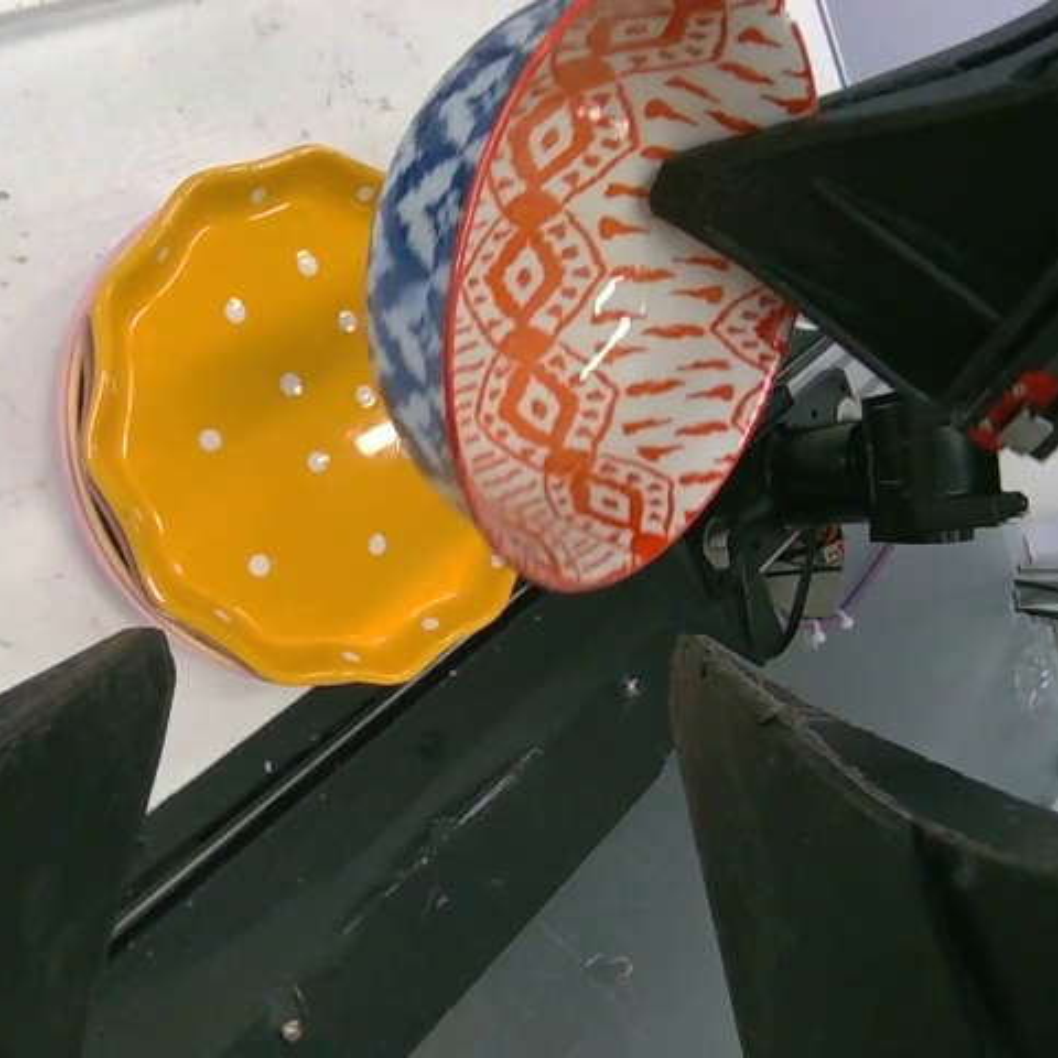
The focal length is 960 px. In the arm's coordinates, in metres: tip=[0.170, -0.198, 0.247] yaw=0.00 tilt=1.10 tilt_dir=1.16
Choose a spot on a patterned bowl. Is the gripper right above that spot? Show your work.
Patterned bowl: at (602, 340)
Going straight down, the gripper lands at: (28, 620)
Offset right in the picture ≈ 0.079 m
Offset up in the picture ≈ 0.072 m
Picture right, in the arm's axes = (cos(yaw), sin(yaw)) = (cos(0.00), sin(0.00)) = (1.000, 0.000)
Picture up, in the arm's axes = (-sin(yaw), cos(yaw)) = (0.000, 1.000)
Move = offset right × picture right + offset up × picture up = 0.079 × (1.000, 0.000) + 0.072 × (0.000, 1.000) = (0.079, 0.072) m
New position = tip + move = (0.170, -0.198) + (0.079, 0.072) = (0.249, -0.126) m
Length of the move = √(0.079² + 0.072²) = 0.107 m
Lined up (within 0.02 m)? 0.107 ≥ 0.02, so no
